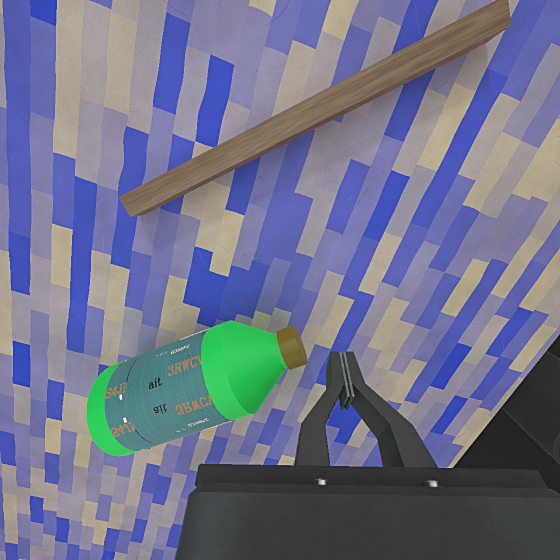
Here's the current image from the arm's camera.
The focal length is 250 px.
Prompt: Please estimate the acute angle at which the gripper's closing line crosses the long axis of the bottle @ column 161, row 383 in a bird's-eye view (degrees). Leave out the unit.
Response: 24

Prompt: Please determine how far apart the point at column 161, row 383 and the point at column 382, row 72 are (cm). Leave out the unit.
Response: 23

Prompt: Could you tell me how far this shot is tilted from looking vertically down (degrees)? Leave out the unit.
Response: 19

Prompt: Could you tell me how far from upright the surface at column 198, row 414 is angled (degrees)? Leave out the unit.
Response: 87

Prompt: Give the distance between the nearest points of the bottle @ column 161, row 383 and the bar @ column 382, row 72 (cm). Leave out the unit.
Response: 9

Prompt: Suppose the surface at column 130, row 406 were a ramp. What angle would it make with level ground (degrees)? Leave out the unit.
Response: 31

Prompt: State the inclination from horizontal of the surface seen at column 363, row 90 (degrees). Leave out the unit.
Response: 0

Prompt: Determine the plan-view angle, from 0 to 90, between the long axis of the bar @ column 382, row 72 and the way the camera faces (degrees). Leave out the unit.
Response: 67

